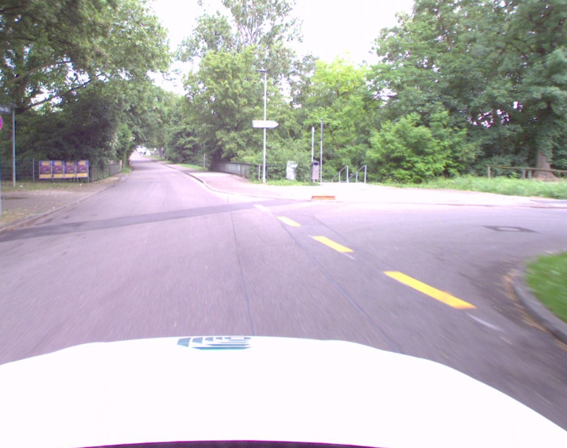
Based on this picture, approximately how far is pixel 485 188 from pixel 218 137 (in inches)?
989

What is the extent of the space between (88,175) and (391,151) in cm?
1906

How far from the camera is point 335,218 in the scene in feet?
39.3

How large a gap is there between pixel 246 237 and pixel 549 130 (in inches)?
1052

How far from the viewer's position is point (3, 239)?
822cm

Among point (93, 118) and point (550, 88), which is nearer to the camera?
point (93, 118)

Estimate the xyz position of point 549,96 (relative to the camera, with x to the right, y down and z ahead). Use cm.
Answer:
(1485, -741, 2829)

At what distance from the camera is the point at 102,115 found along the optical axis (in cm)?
2453

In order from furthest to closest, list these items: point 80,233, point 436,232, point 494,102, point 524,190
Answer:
1. point 494,102
2. point 524,190
3. point 436,232
4. point 80,233

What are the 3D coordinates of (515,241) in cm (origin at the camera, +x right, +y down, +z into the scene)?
(422, 24, 955)

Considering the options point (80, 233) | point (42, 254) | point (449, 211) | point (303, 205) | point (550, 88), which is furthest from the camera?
point (550, 88)

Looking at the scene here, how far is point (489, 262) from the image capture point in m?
7.52

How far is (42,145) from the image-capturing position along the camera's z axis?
962 inches

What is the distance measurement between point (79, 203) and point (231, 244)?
9199mm

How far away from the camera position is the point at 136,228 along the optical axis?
9.85 m

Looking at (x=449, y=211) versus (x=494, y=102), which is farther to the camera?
(x=494, y=102)

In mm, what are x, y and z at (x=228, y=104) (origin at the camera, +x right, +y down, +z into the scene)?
(-4990, -10299, 38378)

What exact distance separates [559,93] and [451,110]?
6.50 meters

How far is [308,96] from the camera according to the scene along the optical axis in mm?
52207

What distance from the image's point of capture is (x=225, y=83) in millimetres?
36625

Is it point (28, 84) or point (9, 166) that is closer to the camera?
point (9, 166)

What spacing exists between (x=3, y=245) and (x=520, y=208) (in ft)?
46.8

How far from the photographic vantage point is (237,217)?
12006 mm
